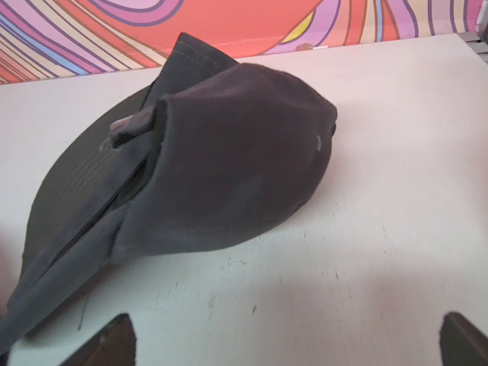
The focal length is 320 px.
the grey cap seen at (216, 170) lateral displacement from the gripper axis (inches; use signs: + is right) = -1.2
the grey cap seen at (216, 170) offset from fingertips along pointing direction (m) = 0.044
